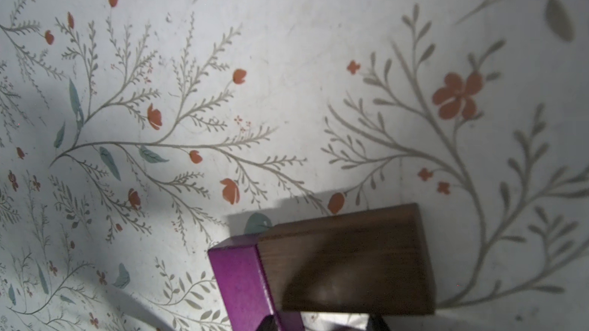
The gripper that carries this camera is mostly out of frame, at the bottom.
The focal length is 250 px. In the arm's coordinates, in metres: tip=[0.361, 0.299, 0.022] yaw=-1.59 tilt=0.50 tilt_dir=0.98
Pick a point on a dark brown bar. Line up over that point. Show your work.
Dark brown bar: at (350, 261)
Going straight down, the gripper lands at: (338, 309)
Error right in the image ≈ 0.010 m
Error up in the image ≈ 0.030 m
Image right, in the arm's axes = (cos(yaw), sin(yaw)) = (cos(-1.59), sin(-1.59)) = (-0.019, -1.000)
Image up, in the arm's axes = (-sin(yaw), cos(yaw)) = (1.000, -0.019)
Move = error right × image right + error up × image up = 0.010 × (-0.019, -1.000) + 0.030 × (1.000, -0.019) = (0.030, -0.011) m
New position = tip + move = (0.361, 0.299) + (0.030, -0.011) = (0.391, 0.288) m
Length of the move = √(0.030² + (-0.011)²) = 0.032 m
Already lined up (within 0.02 m)? 0.032 ≥ 0.02, so no
